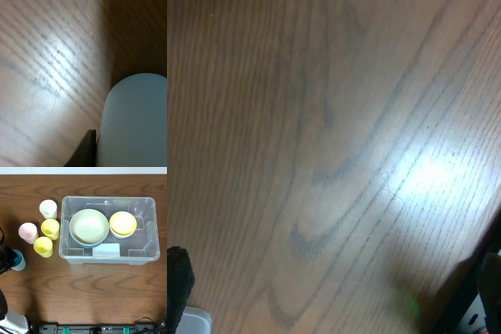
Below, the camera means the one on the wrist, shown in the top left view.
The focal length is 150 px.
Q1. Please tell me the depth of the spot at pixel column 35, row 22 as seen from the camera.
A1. ~10.3 cm

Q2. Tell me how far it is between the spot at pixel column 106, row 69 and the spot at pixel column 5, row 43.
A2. ~7.6 cm

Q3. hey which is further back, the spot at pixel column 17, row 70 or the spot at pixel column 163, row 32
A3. the spot at pixel column 17, row 70

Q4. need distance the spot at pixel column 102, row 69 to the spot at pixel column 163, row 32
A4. ~4.8 cm

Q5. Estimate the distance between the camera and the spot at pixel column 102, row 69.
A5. ~11.3 cm

